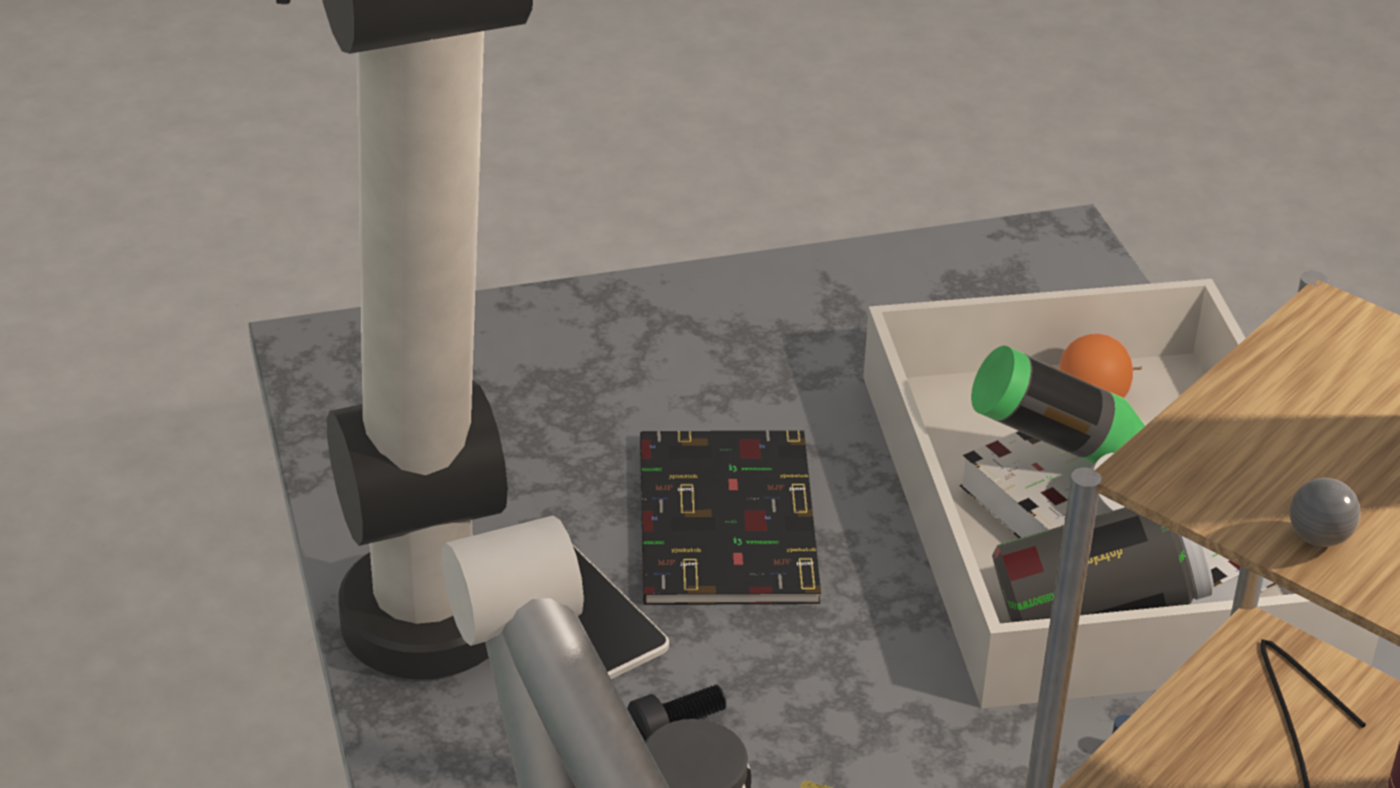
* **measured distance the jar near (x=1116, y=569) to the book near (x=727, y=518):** 0.32 meters
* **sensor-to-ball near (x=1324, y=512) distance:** 1.18 meters
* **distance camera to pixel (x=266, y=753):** 2.82 meters
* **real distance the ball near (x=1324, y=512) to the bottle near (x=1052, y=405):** 0.71 meters
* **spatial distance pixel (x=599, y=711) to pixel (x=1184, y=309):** 0.90 meters
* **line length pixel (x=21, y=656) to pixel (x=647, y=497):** 1.26 meters
